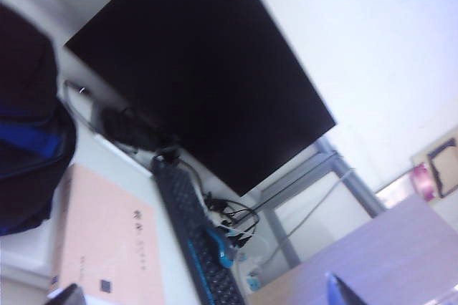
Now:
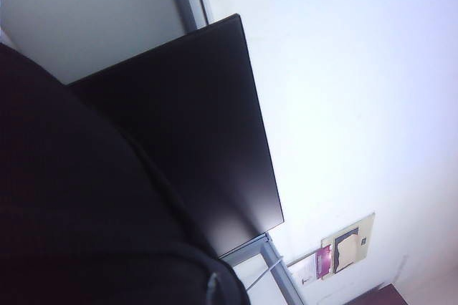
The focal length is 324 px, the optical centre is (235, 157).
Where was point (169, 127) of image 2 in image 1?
[196, 41]
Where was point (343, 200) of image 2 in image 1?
[423, 106]
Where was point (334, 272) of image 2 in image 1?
[440, 196]
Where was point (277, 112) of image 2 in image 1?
[308, 17]
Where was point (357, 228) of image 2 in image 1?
[452, 138]
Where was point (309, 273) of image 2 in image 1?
[408, 198]
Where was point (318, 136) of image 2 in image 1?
[363, 33]
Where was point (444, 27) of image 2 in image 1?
out of view
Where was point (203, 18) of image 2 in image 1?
out of view
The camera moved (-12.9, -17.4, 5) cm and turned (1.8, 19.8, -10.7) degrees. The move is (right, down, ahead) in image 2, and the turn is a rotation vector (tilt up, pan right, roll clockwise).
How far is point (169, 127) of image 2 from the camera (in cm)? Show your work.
Match in image 1: (196, 41)
Lens distortion: small
With the camera's turn undone = (196, 41) rotated by (-1.8, -19.8, 10.7) degrees = (99, 25)
Disparity in y = 25 - 127 = -102 px
Pixels from centre = 25 - 157 = -132 px
Depth = (focal length × move down - pixels from centre × move ahead) / disparity = (324 × (-17.4) - (-132) × 5) / (-102) = (-5637.6 - (-660)) / (-102) = -4977.6 / (-102) = 48.8 cm
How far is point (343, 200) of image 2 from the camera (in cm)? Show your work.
Match in image 1: (423, 106)
Lens distortion: small
With the camera's turn undone = (423, 106) rotated by (-1.8, -19.8, 10.7) degrees = (299, 144)
Disparity in y = 144 - 200 = -56 px
Pixels from centre = 144 - 157 = -13 px
Depth = (focal length × move down - pixels from centre × move ahead) / disparity = (324 × (-17.4) - (-13) × 5) / (-56) = (-5637.6 - (-65)) / (-56) = -5572.6 / (-56) = 99.5 cm
